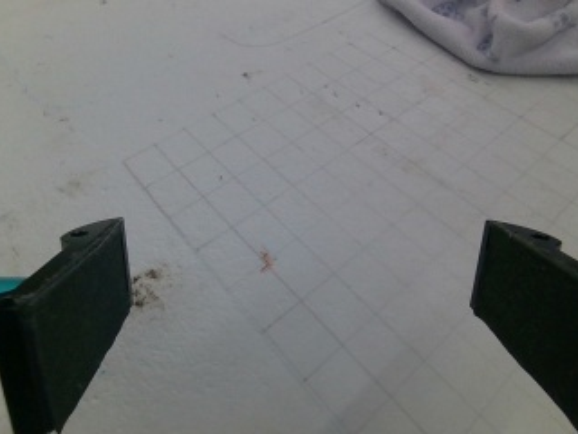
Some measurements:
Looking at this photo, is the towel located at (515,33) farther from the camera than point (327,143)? Yes
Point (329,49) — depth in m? Approx. 0.273 metres
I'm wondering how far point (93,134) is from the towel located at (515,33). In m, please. Approx. 0.275 metres
